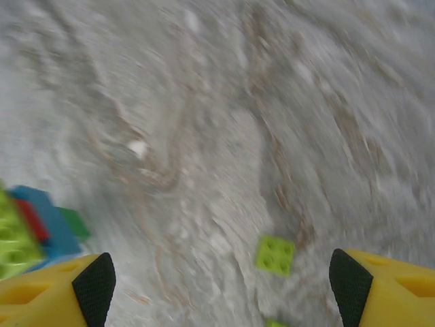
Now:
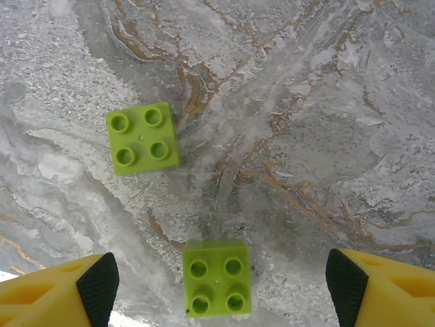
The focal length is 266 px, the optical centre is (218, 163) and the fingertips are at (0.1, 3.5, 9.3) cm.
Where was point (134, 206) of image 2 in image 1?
[249, 283]
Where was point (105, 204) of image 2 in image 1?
[234, 275]
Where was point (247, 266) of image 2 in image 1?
out of view
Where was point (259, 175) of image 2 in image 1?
[319, 298]
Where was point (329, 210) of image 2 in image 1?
out of view
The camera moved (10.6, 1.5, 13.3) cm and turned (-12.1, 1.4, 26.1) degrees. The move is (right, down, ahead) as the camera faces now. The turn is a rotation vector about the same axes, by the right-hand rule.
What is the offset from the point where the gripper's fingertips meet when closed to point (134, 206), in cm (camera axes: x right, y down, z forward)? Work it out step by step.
Same point in image 1: (249, 283)
Lens distortion: small
Without the rotation = (249, 283) rotated by (12.1, -1.4, -26.1) degrees = (275, 200)
Shift in x = 275 − 134 = 141 px
Pixels from centre = 275 − 218 = 57 px
Depth = (focal length × move right − pixels from centre × move ahead) ÷ shift = (266 × 10.6 − 57 × 13.3) ÷ 141 = (2819.6 − 758.1) ÷ 141 = 2061.5 ÷ 141 = 14.6 cm
Right of the camera = (x − centre x) × depth ÷ focal length = (134 − 218) × 14.6 ÷ 266 = -4.6 cm
Down from the camera = (y − centre y) × depth ÷ focal length = (206 − 163) × 14.6 ÷ 266 = 2.4 cm
From the fingertips = (right, down, depth) − fingertips = (-4.6, 2.4, 14.6) − (0.1, 3.5, 9.3) = (-4.7, -1.1, 5.3) cm
Between the fingers? no
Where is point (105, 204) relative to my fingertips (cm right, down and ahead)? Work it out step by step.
Same point in image 1: (234, 275)
Lens distortion: small
Without the rotation = (234, 275) rotated by (12.1, -1.4, -26.1) degrees = (260, 199)
Shift in x = 260 − 105 = 155 px
Pixels from centre = 260 − 218 = 42 px
Depth = (focal length × move right − pixels from centre × move ahead) ÷ shift = (266 × 10.6 − 42 × 13.3) ÷ 155 = (2819.6 − 558.6) ÷ 155 = 2261 ÷ 155 = 14.6 cm
Right of the camera = (x − centre x) × depth ÷ focal length = (105 − 218) × 14.6 ÷ 266 = -6.2 cm
Down from the camera = (y − centre y) × depth ÷ focal length = (204 − 163) × 14.6 ÷ 266 = 2.3 cm
From the fingertips = (right, down, depth) − fingertips = (-6.2, 2.3, 14.6) − (0.1, 3.5, 9.3) = (-6.3, -1.2, 5.3) cm
Between the fingers? no
